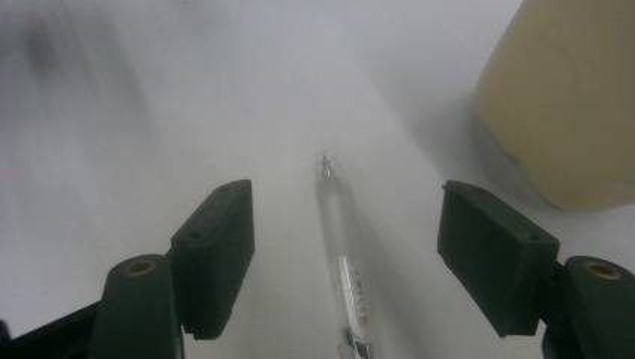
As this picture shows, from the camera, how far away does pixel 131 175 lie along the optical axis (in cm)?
18.0

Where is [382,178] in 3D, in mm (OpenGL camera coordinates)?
(34, 0, -167)

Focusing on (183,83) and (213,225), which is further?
(183,83)

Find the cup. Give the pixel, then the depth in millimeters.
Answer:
(569, 96), 109 millimeters

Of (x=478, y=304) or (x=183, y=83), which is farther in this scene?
(x=183, y=83)

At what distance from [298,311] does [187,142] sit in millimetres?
110

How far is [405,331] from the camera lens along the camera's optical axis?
0.14m

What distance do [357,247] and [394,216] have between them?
24mm

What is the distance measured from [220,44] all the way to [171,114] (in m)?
0.06

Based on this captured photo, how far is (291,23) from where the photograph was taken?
8.04 inches

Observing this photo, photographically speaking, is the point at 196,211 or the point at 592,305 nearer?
the point at 592,305

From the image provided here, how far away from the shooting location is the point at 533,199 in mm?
157

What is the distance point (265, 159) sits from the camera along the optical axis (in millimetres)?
176

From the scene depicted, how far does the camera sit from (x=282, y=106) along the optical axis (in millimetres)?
186

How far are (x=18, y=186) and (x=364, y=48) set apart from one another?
0.21m

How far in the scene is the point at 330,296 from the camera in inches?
5.95

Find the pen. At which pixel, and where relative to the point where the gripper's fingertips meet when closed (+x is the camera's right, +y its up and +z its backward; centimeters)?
[342,253], offset (0.3, -2.9, -4.4)

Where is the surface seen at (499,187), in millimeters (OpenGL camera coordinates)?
(90, -4, -161)

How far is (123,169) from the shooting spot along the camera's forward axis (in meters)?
0.18
